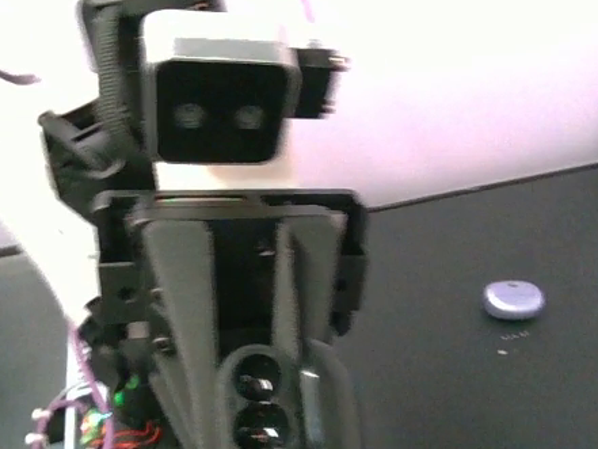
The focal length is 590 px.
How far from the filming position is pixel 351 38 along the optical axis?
725mm

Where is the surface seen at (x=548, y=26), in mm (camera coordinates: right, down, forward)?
(332, -262, 793)

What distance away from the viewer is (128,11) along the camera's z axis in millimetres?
238

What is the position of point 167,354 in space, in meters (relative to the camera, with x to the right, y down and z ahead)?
(-0.047, 0.047, 0.209)

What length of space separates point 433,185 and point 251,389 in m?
0.750

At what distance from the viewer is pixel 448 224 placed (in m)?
0.770

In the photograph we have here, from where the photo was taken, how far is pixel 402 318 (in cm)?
64.0

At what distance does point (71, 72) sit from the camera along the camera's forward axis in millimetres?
364

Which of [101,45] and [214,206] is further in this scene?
[101,45]

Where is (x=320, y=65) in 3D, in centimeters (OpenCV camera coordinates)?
(0.7, -4.8, 18.1)

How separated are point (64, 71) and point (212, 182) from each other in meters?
0.204

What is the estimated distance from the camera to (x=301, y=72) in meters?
0.181

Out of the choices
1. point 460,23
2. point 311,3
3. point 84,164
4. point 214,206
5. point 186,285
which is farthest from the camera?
point 460,23

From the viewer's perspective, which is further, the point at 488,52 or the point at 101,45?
the point at 488,52

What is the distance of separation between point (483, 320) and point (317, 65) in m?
0.512

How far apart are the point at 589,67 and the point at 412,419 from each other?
59.8 centimetres

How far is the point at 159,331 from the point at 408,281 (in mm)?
510

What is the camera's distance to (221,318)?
0.215 meters

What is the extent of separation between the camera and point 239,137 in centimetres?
18.9

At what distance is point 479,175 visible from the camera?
89.7 centimetres

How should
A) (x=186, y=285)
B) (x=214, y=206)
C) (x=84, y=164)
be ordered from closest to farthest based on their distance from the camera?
(x=186, y=285), (x=214, y=206), (x=84, y=164)

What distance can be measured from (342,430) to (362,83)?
65.5cm

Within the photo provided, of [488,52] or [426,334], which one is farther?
[488,52]
